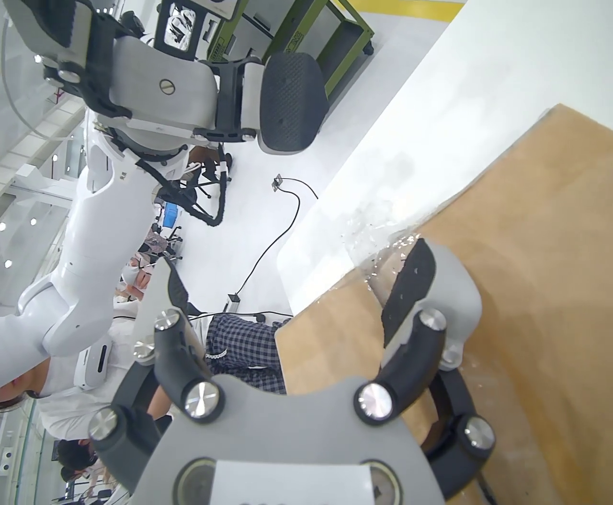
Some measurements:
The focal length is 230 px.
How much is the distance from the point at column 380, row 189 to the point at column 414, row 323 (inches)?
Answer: 11.4
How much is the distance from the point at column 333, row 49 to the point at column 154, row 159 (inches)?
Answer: 62.7
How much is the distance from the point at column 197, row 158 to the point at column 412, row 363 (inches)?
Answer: 110.8
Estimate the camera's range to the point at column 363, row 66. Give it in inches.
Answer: 52.2
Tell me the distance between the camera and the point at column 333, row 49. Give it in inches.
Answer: 51.2
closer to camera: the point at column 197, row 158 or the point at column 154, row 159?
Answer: point at column 154, row 159
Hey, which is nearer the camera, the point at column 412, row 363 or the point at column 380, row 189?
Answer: point at column 412, row 363
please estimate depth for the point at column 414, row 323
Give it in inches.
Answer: 2.8
